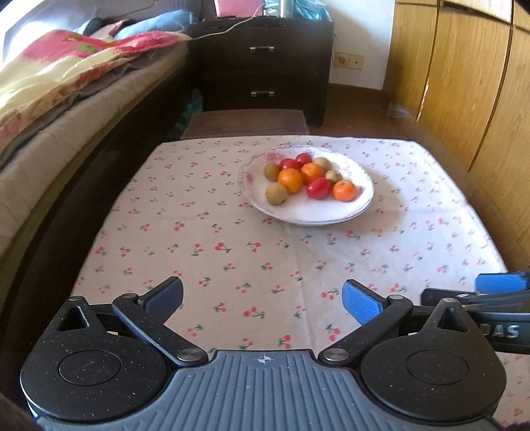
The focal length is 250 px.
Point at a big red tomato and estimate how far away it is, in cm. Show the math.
Pixel: (319, 187)
Edge pixels: (309, 198), (327, 179)
Apparent size = sqrt((327 - 309)^2 + (198 - 179)^2) = 26 px
Physical size ≈ 3.7 cm
Distance = focal length * physical size / apparent size = 250 * 3.7 / 26 = 35.6 cm
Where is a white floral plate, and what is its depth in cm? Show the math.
Pixel: (300, 210)
Edge pixels: (238, 173), (372, 198)
Apparent size = sqrt((372 - 238)^2 + (198 - 173)^2) = 136 px
Physical size ≈ 18.4 cm
Distance = focal length * physical size / apparent size = 250 * 18.4 / 136 = 33.8 cm
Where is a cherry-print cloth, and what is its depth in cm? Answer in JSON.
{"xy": [262, 280], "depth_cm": 25.9}
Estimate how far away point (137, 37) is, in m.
0.546
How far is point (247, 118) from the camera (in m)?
0.552
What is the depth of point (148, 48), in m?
0.481
